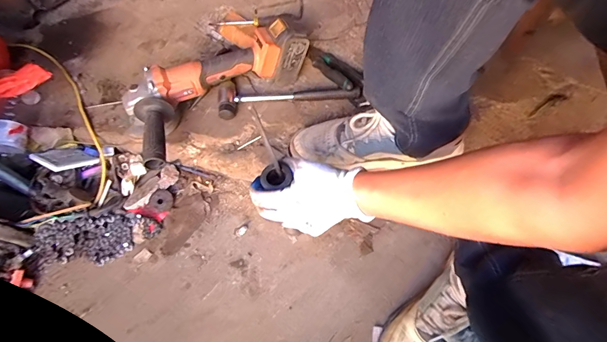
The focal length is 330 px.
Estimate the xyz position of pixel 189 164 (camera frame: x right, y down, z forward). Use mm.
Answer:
(-230, -13, 665)

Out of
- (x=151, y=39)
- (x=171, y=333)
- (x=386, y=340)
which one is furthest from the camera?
(x=151, y=39)

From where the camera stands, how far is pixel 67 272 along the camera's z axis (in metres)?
0.596

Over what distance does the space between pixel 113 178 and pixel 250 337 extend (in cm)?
40.3

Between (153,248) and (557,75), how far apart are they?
32.43 inches

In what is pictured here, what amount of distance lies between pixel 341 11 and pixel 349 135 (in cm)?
42.7

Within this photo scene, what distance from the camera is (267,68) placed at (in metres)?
0.632

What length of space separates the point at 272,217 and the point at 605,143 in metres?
0.325

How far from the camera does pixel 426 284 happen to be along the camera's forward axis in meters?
0.539

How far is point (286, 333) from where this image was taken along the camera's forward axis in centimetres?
52.0

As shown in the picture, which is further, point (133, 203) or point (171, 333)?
point (133, 203)

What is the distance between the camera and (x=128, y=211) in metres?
0.631

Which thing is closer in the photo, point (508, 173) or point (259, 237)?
point (508, 173)

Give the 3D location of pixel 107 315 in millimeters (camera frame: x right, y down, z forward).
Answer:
(-330, 242, 553)

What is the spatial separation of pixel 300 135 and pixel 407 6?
33.2 centimetres

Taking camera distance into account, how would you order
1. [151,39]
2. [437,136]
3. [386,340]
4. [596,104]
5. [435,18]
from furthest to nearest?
[151,39] → [596,104] → [386,340] → [437,136] → [435,18]

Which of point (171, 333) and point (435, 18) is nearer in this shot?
point (435, 18)

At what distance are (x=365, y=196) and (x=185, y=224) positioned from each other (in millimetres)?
389

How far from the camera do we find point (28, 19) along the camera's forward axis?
816 millimetres

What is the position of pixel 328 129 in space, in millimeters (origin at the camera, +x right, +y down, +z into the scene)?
(42, -69, 553)

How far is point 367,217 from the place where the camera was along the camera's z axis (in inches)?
15.88

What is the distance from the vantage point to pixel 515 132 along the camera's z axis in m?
0.596

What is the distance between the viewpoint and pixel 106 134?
2.145 ft
